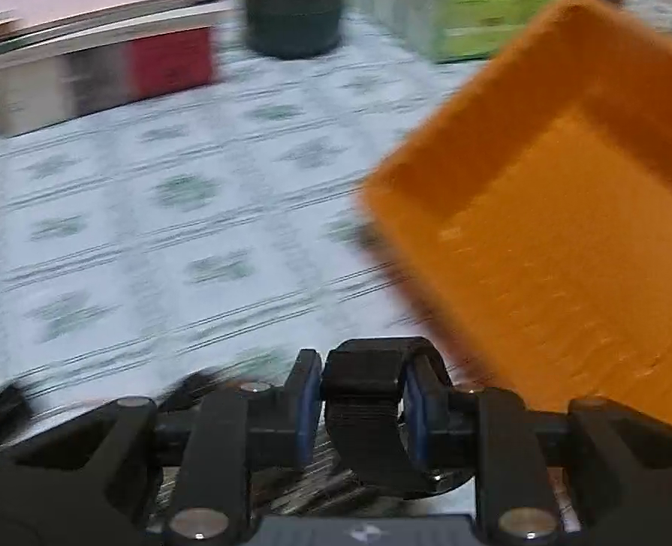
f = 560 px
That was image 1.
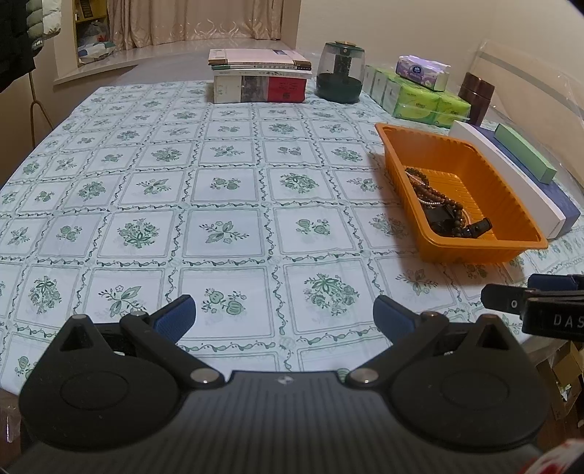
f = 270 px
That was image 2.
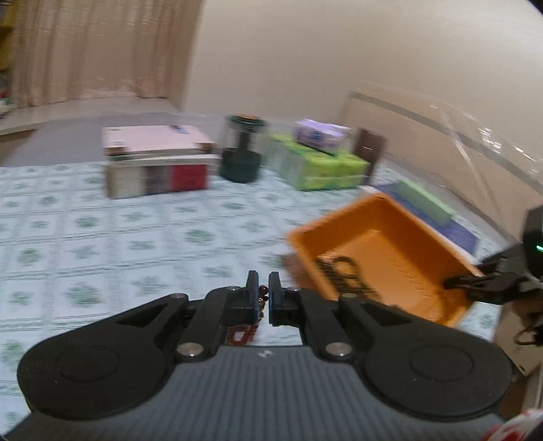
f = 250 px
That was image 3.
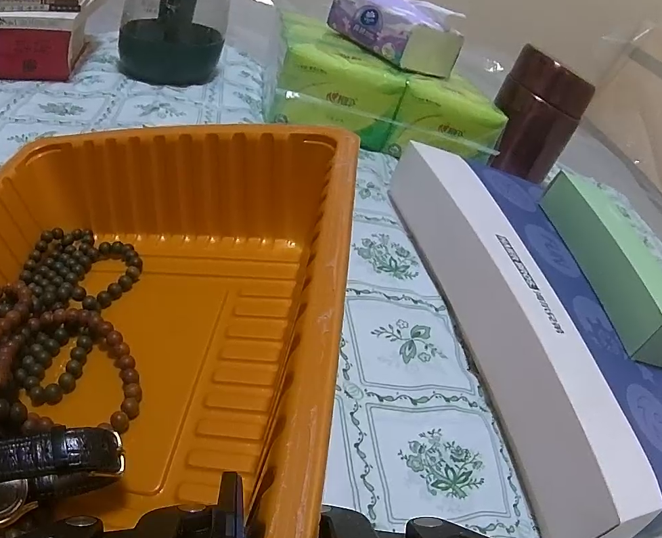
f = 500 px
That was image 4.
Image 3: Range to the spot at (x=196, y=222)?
That's 44.0 centimetres.

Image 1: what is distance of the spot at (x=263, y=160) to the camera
Estimated at 42.0 centimetres.

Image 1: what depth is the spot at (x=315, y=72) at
Its depth is about 53.0 centimetres.

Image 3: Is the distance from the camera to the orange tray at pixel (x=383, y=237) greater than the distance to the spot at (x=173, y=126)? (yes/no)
No

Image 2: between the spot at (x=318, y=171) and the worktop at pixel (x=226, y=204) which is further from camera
I'd go with the spot at (x=318, y=171).

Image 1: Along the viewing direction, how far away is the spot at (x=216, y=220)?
Roughly 37.0 centimetres.

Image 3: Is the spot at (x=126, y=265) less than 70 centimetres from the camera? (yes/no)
Yes

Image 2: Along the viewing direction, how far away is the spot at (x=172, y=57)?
Depth: 93.7 centimetres.

